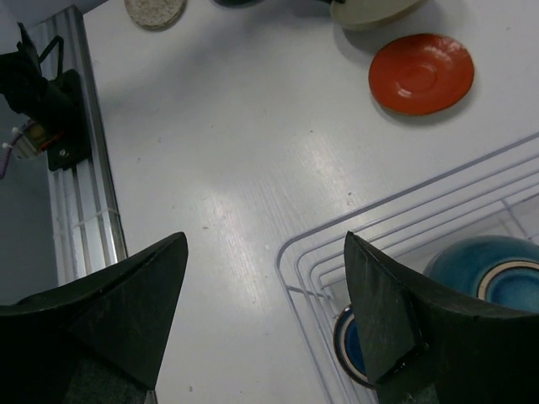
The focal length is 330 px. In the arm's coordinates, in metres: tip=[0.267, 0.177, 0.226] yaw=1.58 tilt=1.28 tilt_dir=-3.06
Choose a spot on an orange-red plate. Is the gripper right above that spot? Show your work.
Orange-red plate: at (419, 73)
Spot straight below the gripper: (327, 296)
Error right in the image ≈ 0.128 m
Error up in the image ≈ 0.257 m
Image right, in the arm's axes = (cos(yaw), sin(yaw)) = (cos(1.58), sin(1.58)) = (-0.009, 1.000)
Image up, in the arm's axes = (-sin(yaw), cos(yaw)) = (-1.000, -0.009)
Move = error right × image right + error up × image up = 0.128 × (-0.009, 1.000) + 0.257 × (-1.000, -0.009) = (-0.258, 0.126) m
Target = tip + move = (0.267, 0.177) + (-0.258, 0.126) = (0.009, 0.303) m
Distance to move = √((-0.258)² + 0.126²) = 0.287 m
Lined up (within 0.02 m)? 0.287 ≥ 0.02, so no
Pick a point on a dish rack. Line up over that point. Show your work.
Dish rack: at (487, 195)
Spot straight below the gripper: (327, 296)
Error right in the image ≈ 0.170 m
Error up in the image ≈ 0.094 m
Image right, in the arm's axes = (cos(yaw), sin(yaw)) = (cos(1.58), sin(1.58)) = (-0.009, 1.000)
Image up, in the arm's axes = (-sin(yaw), cos(yaw)) = (-1.000, -0.009)
Move = error right × image right + error up × image up = 0.170 × (-0.009, 1.000) + 0.094 × (-1.000, -0.009) = (-0.096, 0.169) m
Target = tip + move = (0.267, 0.177) + (-0.096, 0.169) = (0.171, 0.346) m
Distance to move = √((-0.096)² + 0.169²) = 0.194 m
Lined up to begin with (within 0.02 m)? 0.194 ≥ 0.02, so no
